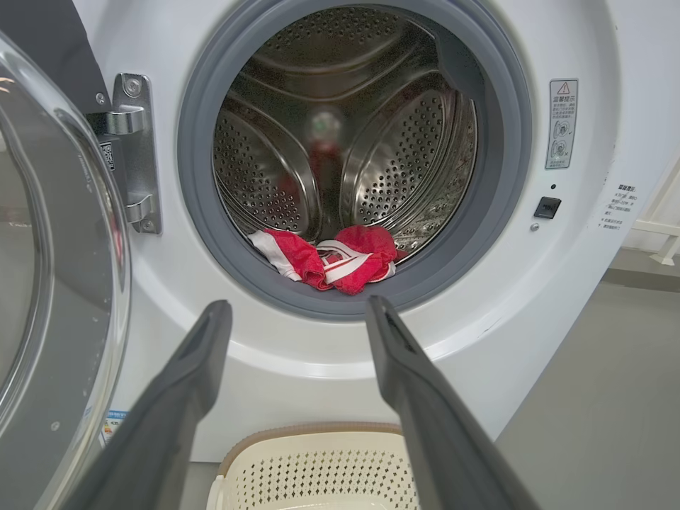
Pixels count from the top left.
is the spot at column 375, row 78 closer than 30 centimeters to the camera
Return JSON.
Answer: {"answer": false}
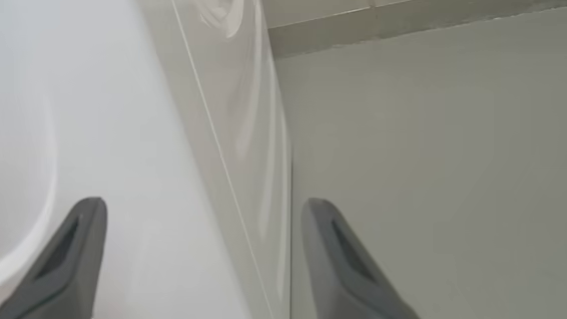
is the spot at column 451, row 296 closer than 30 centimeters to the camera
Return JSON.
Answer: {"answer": false}
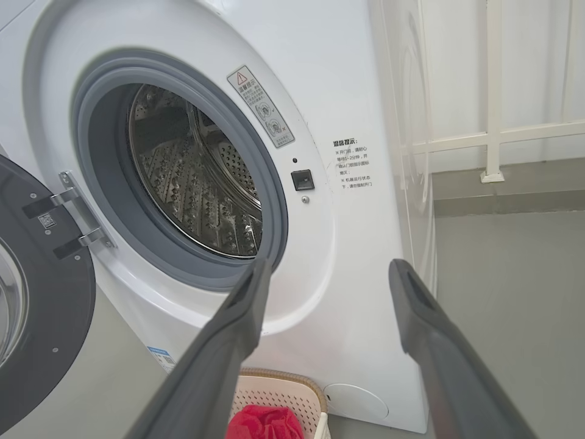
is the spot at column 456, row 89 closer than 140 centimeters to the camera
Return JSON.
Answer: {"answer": true}
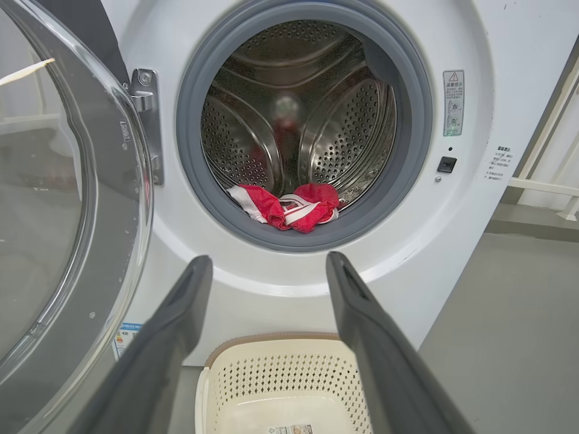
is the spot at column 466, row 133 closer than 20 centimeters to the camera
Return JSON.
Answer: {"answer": false}
